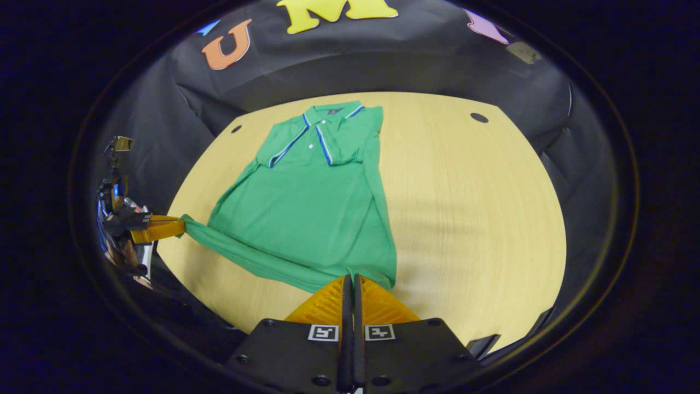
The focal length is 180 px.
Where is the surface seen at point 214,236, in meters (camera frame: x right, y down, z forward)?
(-0.250, 0.072, 0.247)

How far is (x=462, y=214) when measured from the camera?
0.213 meters

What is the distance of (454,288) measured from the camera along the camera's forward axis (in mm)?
161

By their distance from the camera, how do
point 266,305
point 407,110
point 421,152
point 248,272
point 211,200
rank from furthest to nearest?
point 407,110, point 211,200, point 421,152, point 248,272, point 266,305

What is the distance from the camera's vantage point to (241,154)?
423mm

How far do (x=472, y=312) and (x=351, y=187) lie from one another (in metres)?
0.274

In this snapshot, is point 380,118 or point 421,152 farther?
point 380,118

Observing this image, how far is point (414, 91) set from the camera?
0.455 m

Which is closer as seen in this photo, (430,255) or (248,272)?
(430,255)

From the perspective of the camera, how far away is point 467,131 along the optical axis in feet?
1.017

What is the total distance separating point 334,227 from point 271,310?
17.1 centimetres

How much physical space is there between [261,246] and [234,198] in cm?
15.9

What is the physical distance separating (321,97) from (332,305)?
2.212ft

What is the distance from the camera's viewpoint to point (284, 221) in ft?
0.870

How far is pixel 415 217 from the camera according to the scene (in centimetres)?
22.7

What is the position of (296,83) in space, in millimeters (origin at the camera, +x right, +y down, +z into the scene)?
(-198, -487, 486)

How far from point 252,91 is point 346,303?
0.822 m

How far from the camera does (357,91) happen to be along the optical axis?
0.505 metres

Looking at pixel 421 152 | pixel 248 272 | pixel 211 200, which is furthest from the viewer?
pixel 211 200

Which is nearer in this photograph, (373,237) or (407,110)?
(373,237)

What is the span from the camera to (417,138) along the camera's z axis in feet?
1.040

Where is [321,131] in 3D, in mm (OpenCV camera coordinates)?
(-67, -185, 376)

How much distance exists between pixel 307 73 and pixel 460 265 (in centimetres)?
70.8
